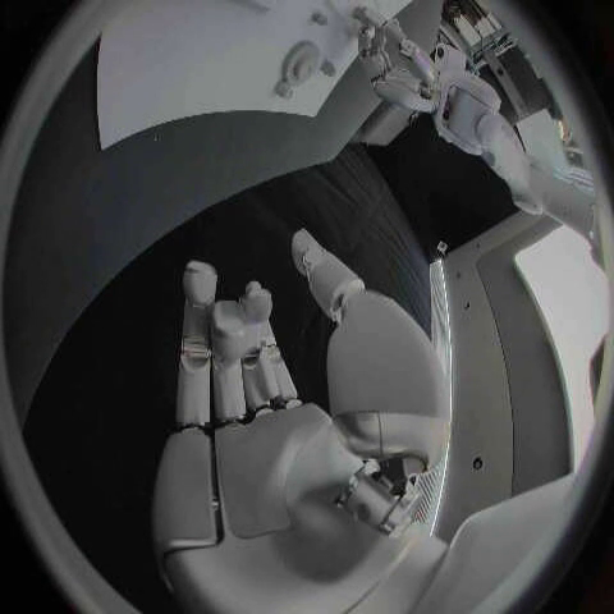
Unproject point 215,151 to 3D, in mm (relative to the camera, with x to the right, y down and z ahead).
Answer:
(-131, -188, 203)

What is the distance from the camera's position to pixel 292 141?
0.35m

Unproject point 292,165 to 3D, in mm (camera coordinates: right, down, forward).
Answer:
(-30, -348, 468)

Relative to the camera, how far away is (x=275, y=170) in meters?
0.42

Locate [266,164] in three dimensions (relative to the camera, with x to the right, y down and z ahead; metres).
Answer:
(-0.084, -0.270, 0.353)

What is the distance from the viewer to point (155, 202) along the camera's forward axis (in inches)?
6.80

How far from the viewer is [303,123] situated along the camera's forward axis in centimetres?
31.1

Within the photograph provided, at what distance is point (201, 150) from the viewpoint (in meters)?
0.18

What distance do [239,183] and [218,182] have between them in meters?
0.07

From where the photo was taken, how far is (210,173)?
0.23m

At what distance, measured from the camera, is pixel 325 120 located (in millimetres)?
362

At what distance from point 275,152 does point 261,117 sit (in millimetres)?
133

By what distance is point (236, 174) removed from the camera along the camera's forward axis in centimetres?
29.5

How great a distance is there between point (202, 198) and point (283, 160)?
0.795 ft

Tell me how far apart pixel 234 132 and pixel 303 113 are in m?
0.16

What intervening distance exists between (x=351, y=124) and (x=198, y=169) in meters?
0.57

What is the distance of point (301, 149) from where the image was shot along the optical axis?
0.41 meters
